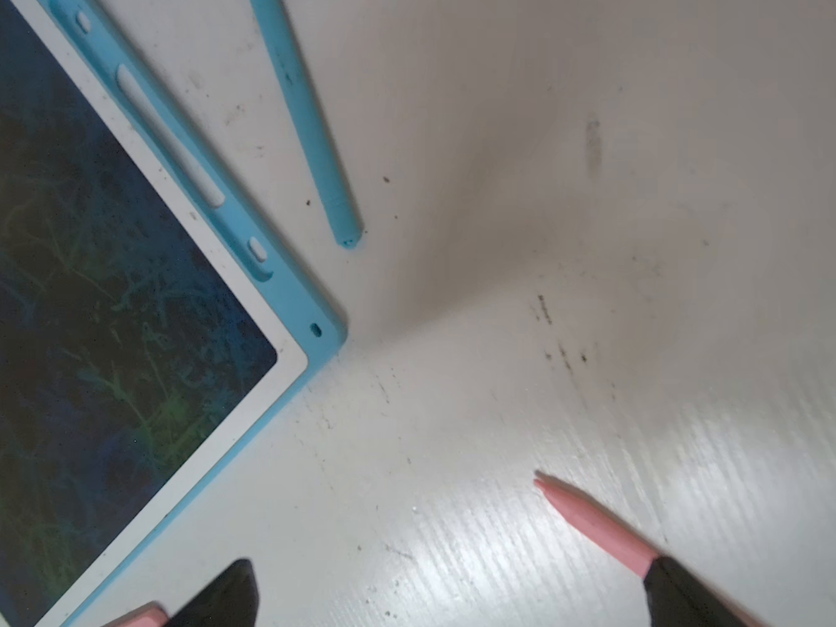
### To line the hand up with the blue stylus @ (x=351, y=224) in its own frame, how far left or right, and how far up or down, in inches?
To center the blue stylus @ (x=351, y=224) on the tool axis, the gripper moves 1.2 in to the left and 2.4 in up.

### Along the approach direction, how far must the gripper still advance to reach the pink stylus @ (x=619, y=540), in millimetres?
30 mm or so.

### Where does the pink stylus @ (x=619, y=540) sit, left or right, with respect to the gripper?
I'm going with right.

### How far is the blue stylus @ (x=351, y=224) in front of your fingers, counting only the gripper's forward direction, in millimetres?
73 mm along the approach axis.

